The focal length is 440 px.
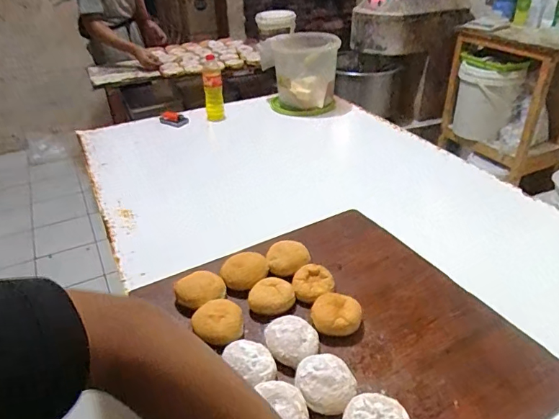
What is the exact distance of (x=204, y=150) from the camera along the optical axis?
1717mm

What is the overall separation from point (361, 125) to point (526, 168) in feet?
3.960

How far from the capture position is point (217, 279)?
83.2 cm

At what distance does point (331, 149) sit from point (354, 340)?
1.061m

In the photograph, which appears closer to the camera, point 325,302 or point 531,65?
point 325,302

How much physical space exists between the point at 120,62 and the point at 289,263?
1.755 m

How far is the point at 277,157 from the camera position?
5.956 feet

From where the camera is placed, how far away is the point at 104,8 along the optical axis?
228.7 cm

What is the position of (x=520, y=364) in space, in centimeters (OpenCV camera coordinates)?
(37.6, 24.2, 68.9)

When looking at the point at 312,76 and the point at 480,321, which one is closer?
the point at 480,321

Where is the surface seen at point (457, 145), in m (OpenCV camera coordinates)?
(1.020, -0.371, 2.528)

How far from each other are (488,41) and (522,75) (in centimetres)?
24.3

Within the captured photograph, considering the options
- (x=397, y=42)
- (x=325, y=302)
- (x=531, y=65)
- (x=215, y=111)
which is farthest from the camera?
(x=397, y=42)

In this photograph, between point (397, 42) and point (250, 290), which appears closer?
point (250, 290)

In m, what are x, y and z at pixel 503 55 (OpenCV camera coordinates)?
(1.078, -0.742, 2.125)

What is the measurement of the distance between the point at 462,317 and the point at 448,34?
216.3 centimetres

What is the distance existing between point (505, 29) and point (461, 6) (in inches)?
12.97

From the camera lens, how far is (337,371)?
0.650m

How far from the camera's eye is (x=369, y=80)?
2567 millimetres

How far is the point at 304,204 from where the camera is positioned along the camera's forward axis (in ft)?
6.307

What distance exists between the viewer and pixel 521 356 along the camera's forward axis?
2.297ft

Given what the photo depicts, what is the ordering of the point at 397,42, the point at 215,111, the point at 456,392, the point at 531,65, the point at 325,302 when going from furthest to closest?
1. the point at 397,42
2. the point at 531,65
3. the point at 215,111
4. the point at 325,302
5. the point at 456,392

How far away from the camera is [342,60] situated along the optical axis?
8.382 feet
